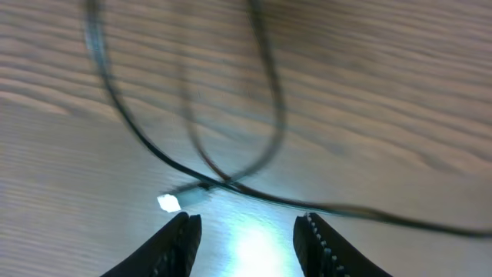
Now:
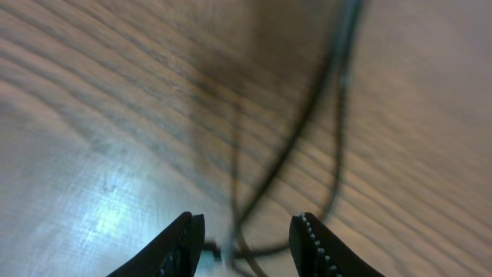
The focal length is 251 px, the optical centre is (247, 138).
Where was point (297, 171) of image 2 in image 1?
[293, 98]
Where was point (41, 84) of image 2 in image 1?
[99, 92]
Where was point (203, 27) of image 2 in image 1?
[182, 13]
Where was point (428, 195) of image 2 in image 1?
[439, 83]
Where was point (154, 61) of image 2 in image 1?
[158, 51]
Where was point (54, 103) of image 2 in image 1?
[110, 102]
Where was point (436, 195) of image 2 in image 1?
[449, 81]
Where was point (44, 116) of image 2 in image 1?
[107, 113]
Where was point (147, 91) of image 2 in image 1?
[161, 74]
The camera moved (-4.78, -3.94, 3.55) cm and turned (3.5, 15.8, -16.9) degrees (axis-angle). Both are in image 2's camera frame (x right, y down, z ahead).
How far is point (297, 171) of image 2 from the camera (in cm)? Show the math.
Same point in image 1: (293, 98)
Lens distortion: small
Corrected for the turn = (293, 98) rotated by (-3.5, -15.8, 16.9) degrees = (231, 119)
Parallax in x = 231 - 297 = -66 px
Pixels from centre = 231 - 247 = -16 px
Depth = (focal length * move right - pixels from centre * move ahead) / parallax = (251 * (-4.78) - (-16) * 3.55) / (-66) = (-1199.78 - (-56.8)) / (-66) = -1142.98 / (-66) = 17.3 cm
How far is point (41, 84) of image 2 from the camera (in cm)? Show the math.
Same point in image 1: (99, 92)
Lens distortion: small
Corrected for the turn = (99, 92) rotated by (-3.5, -15.8, 16.9) degrees = (14, 38)
Parallax in y = 38 - 84 = -46 px
Pixels from centre = 38 - 138 = -100 px
Depth = (focal length * move down - pixels from centre * move ahead) / parallax = (251 * (-3.94) - (-100) * 3.55) / (-46) = (-988.94 - (-355)) / (-46) = -633.94 / (-46) = 13.8 cm
